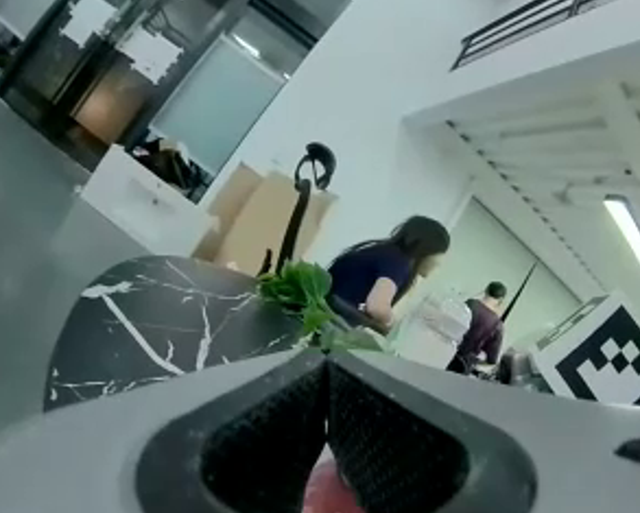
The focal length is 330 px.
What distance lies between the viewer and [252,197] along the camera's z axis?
2841mm

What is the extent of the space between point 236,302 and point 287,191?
2478mm

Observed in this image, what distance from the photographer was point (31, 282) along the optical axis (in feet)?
3.989

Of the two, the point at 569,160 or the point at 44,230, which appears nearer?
the point at 44,230

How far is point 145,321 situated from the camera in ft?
0.921

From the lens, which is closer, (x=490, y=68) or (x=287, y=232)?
(x=287, y=232)

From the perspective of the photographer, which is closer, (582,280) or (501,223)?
(501,223)

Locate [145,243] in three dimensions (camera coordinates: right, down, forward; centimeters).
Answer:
(-142.6, -7.0, 253.7)

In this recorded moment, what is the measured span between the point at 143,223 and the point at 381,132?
7.884 feet

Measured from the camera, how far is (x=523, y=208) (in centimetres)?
381.3

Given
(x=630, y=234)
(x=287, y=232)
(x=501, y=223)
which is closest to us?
(x=287, y=232)

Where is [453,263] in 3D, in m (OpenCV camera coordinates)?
(1.606, 0.113, 3.871)

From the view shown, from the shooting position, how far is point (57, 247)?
1.586m

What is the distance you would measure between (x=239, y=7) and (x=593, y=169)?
3.857 m

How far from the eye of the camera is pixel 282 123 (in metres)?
2.918

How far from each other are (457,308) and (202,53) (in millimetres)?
3520

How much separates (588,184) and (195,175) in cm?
383.9

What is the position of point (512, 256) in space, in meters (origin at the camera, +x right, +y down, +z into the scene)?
(2.557, 0.073, 4.085)

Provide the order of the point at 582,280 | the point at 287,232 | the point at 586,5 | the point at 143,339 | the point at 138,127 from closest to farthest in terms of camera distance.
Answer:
the point at 143,339
the point at 287,232
the point at 586,5
the point at 138,127
the point at 582,280

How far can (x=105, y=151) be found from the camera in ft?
9.577

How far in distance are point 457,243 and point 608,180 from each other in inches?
71.32

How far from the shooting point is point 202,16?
276.9 centimetres

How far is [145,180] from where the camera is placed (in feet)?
7.851
